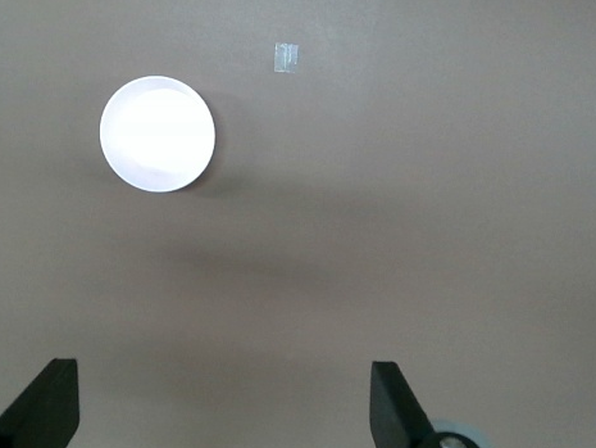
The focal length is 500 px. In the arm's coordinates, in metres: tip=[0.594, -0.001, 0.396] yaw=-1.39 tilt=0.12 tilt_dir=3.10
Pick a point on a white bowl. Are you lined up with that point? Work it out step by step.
White bowl: pixel (158, 134)
Spot straight below the gripper: (258, 162)
Offset right in the image ≈ -0.109 m
Offset up in the image ≈ 0.036 m
Image right, in the arm's axes = (cos(yaw), sin(yaw)) = (cos(-1.39), sin(-1.39)) = (0.180, -0.984)
Image up, in the arm's axes = (-sin(yaw), cos(yaw)) = (0.984, 0.180)
Move = offset right × image right + offset up × image up = -0.109 × (0.180, -0.984) + 0.036 × (0.984, 0.180) = (0.016, 0.114) m
New position = tip + move = (0.594, -0.001) + (0.016, 0.114) = (0.610, 0.113) m
Length of the move = √(0.016² + 0.114²) = 0.115 m
Lined up (within 0.02 m)? 0.115 ≥ 0.02, so no
